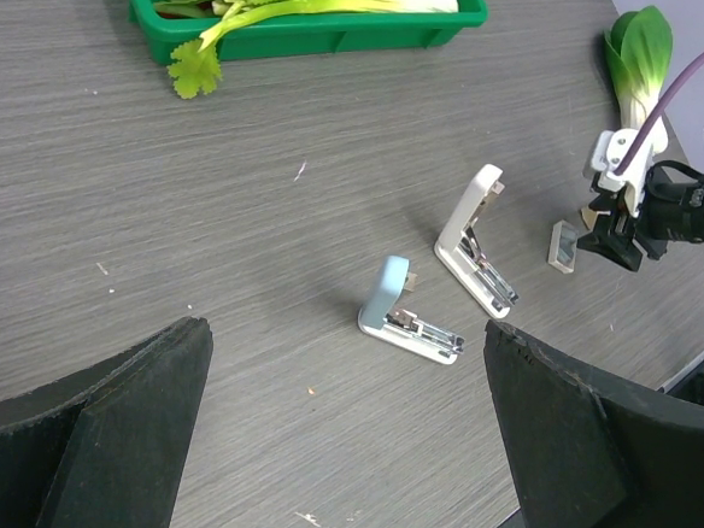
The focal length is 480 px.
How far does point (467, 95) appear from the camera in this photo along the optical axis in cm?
56.5

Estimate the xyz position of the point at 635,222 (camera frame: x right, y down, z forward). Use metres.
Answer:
(0.273, -0.040, 0.450)

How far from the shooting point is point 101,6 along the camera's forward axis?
0.398m

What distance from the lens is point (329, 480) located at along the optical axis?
374 millimetres

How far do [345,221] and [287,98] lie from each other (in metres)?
0.131

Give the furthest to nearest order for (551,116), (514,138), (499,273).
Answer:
(551,116)
(514,138)
(499,273)

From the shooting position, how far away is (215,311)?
37.1 centimetres

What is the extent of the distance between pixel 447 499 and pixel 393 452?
0.226 feet

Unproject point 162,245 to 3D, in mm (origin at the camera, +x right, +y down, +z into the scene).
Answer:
(-147, -14, 367)

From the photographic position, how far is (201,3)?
37.9cm

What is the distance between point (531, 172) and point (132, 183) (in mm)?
446

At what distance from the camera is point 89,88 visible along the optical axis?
0.375m

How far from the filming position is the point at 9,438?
0.202ft

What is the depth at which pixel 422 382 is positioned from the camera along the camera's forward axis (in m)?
0.434

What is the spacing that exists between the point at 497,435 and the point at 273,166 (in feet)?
1.089

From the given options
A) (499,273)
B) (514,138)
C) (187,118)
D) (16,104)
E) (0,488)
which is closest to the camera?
(0,488)

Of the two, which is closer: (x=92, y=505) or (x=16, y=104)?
(x=92, y=505)

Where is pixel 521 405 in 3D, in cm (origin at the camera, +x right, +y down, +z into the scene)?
(4.2, 3.5, 11.7)

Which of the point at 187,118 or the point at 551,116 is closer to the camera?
the point at 187,118

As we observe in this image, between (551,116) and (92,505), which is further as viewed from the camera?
(551,116)

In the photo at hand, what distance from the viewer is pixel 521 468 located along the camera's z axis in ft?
0.384

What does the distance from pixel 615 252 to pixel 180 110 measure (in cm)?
45.5

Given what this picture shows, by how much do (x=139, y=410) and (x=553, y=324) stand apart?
508 millimetres
